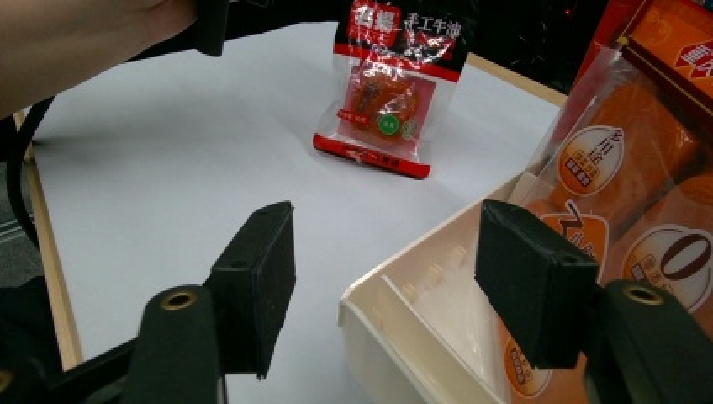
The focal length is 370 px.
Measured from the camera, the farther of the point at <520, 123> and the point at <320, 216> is the point at <520, 123>.
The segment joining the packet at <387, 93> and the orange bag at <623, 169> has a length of 21cm.
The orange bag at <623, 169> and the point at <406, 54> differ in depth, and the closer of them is the orange bag at <623, 169>.
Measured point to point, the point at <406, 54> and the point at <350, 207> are 14cm apart.
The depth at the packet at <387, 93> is 33cm.
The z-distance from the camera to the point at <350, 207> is 31cm.
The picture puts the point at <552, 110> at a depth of 43cm.
